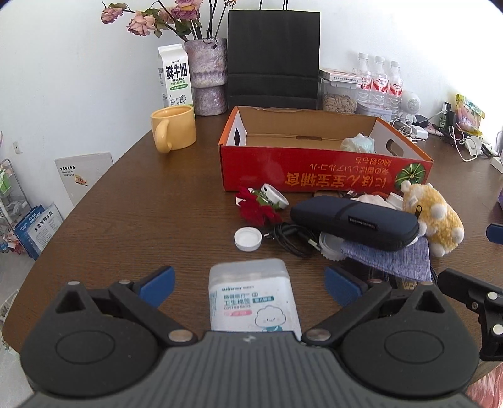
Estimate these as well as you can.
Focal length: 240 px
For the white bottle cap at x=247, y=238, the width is 0.029 metres.
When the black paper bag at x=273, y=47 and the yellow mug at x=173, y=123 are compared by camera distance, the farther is the black paper bag.
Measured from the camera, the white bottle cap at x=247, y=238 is 0.255 metres away.
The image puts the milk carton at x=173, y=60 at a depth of 0.507 metres.
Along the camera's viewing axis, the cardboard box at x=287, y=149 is 0.286 metres out.
